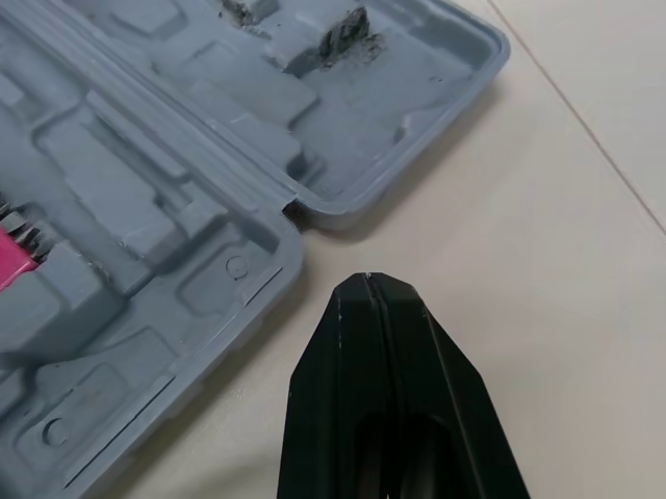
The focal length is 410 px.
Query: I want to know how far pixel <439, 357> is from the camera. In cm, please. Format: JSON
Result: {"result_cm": 6.6}
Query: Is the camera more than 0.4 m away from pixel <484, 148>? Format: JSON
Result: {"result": false}
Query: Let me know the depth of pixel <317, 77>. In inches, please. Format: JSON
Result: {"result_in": 6.8}
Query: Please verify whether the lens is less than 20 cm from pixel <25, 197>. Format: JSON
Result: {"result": true}
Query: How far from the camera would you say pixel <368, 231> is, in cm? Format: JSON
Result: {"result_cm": 14.7}
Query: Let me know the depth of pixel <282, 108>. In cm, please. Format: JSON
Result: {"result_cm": 16.5}
